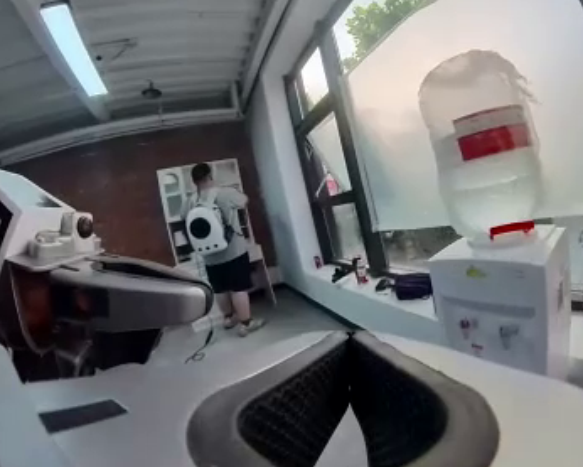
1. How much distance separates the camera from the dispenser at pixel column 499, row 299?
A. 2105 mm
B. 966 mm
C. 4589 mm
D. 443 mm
D
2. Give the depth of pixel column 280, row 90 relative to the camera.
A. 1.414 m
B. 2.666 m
B
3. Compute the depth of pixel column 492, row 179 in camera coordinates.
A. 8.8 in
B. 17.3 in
B
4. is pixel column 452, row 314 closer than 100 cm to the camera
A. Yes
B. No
A
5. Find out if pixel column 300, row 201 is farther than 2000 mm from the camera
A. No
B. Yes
B
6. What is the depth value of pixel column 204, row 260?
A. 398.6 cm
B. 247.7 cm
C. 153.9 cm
B
